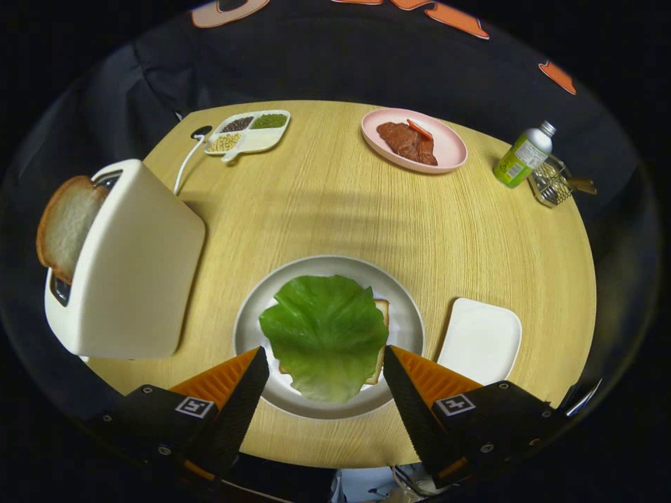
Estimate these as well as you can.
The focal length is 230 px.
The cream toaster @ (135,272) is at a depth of 0.147 m.
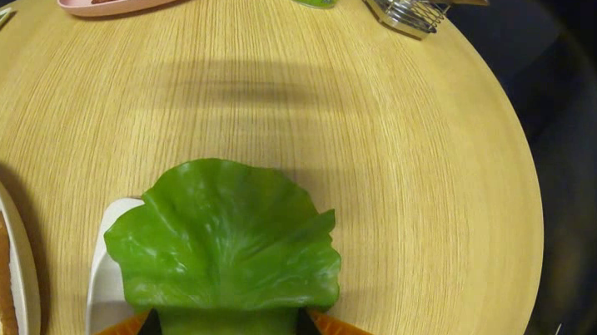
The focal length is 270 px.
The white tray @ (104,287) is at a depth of 0.118 m.
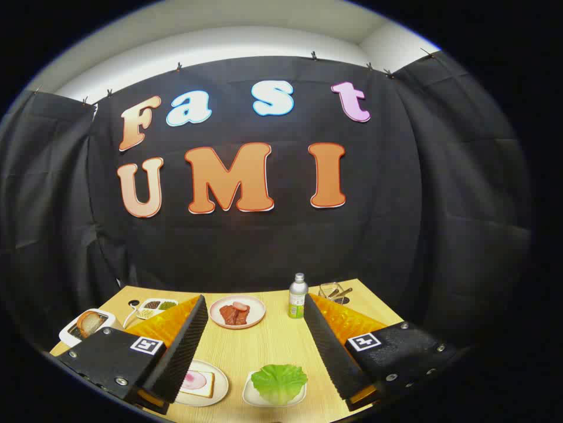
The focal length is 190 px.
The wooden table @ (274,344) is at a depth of 0.424 m.
